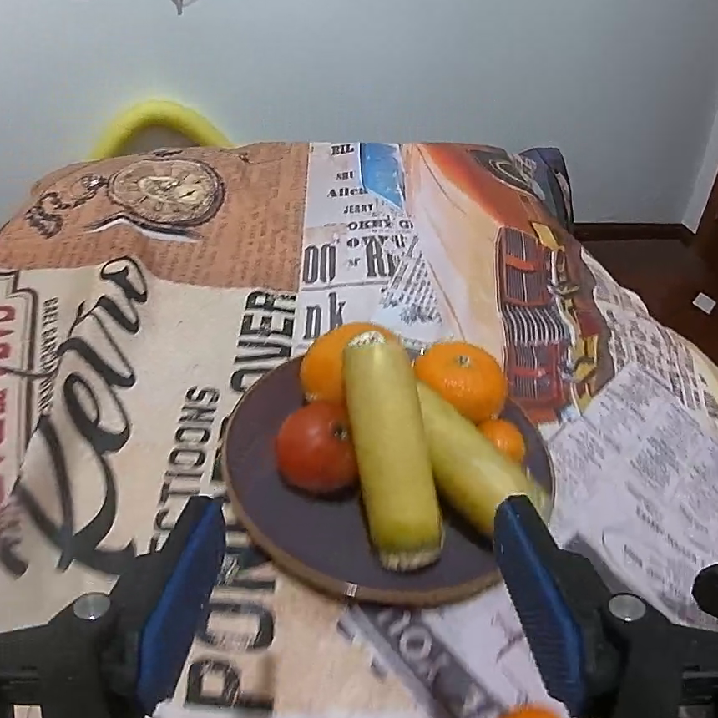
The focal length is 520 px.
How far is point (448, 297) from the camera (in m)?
0.43
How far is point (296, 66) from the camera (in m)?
1.13
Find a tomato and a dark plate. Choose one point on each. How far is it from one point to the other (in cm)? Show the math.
Tomato: pixel (314, 447), depth: about 26.1 cm
Dark plate: pixel (260, 494), depth: about 26.7 cm
Gap in the image plane: about 4.0 cm
Depth gap = 26.7 - 26.1 = 0.6 cm
Straight-line distance = sqrt(gap in the image plane^2 + depth gap^2) = sqrt(4.0^2 + 0.6^2) = 4.0 cm
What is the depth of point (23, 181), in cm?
106.4
